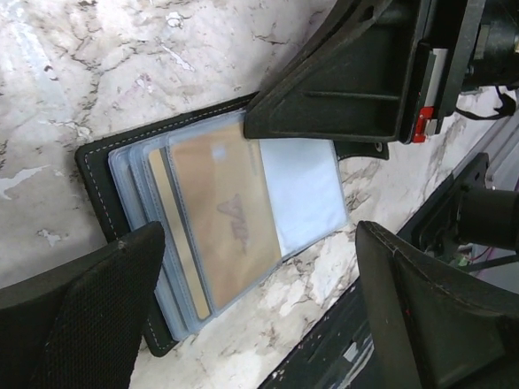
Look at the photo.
<question>you're the gripper. is the tan credit card at column 218, row 165 less than 0.041 m from your fingertips? True or false?</question>
<answer>False</answer>
<question>How far does the card holder at column 106, row 179 sit to either side of the jaws? Round it. Reply in plain English.</question>
<answer>For the card holder at column 106, row 179: 0.06 m to the left.</answer>
<question>Estimate how much forward motion is left before the fingertips come level with the card holder at column 106, row 179. Round it. Tell me briefly.</question>
<answer>Looks like 0.02 m.</answer>
